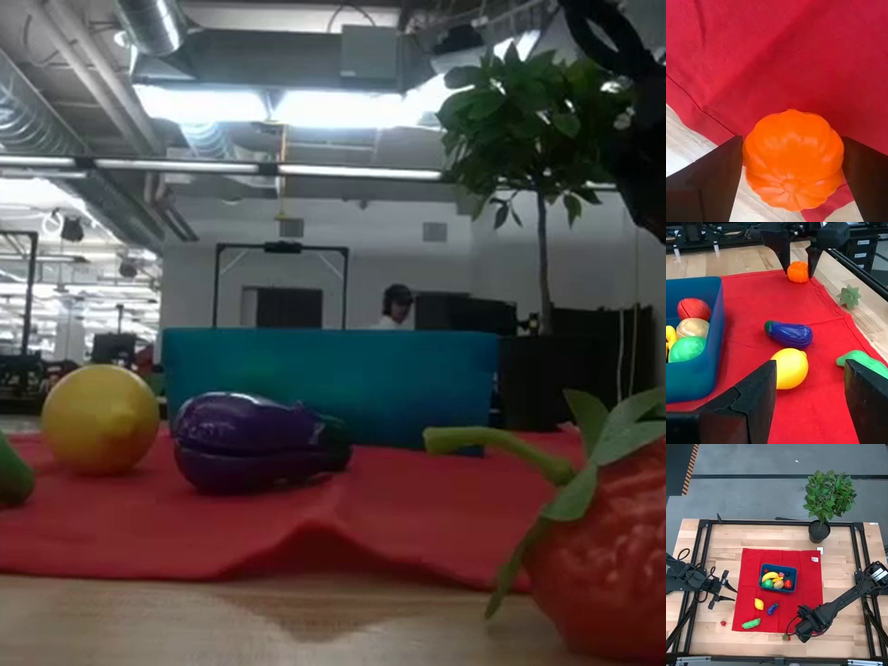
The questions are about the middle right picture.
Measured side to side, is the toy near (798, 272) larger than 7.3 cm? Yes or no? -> No
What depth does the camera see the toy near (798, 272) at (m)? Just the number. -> 0.446
